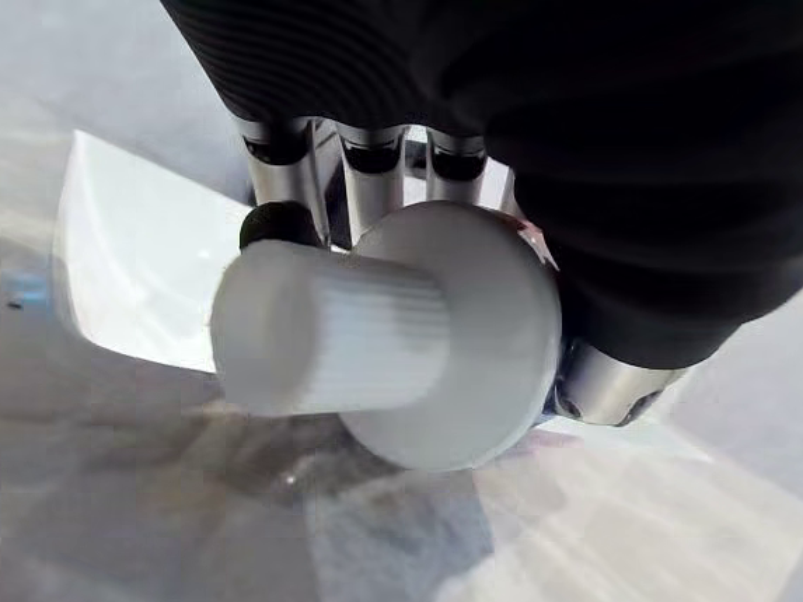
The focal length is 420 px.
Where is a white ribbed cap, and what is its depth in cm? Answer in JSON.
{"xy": [334, 352], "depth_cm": 6.0}
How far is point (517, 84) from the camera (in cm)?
5.0
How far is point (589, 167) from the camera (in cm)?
5.1
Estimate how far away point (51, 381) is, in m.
0.12
